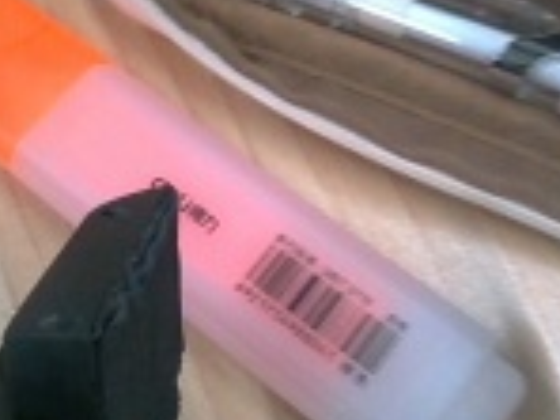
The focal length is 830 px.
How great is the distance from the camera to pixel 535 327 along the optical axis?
0.125m

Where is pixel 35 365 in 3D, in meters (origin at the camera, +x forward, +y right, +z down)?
(0.069, -0.020, 0.013)

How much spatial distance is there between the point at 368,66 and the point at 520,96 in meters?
0.025

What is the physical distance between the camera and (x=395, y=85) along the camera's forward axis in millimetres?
134

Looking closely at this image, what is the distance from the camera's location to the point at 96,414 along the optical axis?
6.9 cm

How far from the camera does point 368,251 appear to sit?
11.8cm

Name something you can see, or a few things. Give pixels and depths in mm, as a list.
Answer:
- orange-capped translucent highlighter (244,262): 118 mm

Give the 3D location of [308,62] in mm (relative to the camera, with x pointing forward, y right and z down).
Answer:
(137, 5, -25)

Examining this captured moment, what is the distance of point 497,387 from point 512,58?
51 mm

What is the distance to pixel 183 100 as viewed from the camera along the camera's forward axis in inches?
5.75

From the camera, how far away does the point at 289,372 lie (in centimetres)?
11.4

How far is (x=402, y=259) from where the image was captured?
131 mm

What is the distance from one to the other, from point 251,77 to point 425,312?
4.7cm

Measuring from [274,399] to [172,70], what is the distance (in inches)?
2.42

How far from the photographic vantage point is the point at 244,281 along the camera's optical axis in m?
0.117
